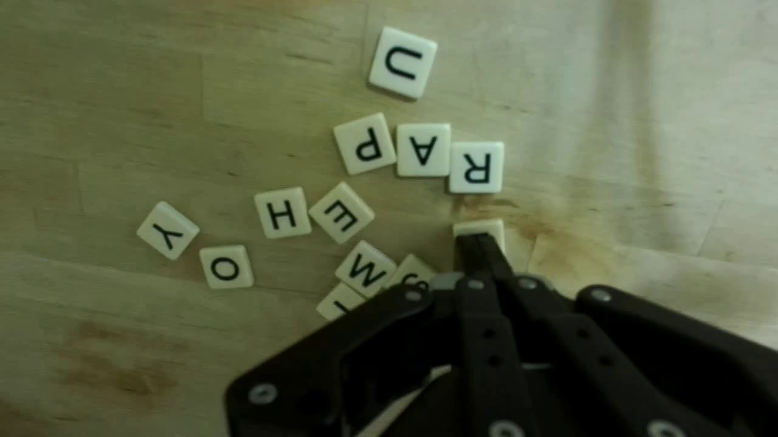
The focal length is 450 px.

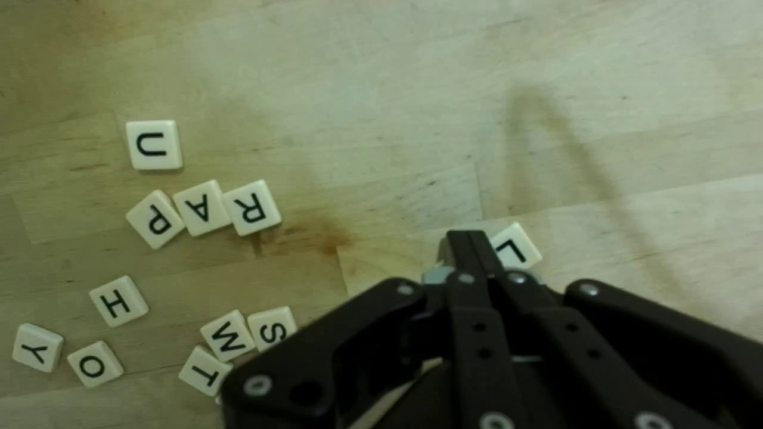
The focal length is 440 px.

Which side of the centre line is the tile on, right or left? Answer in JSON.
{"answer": "left"}
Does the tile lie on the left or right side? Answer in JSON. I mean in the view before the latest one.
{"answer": "left"}
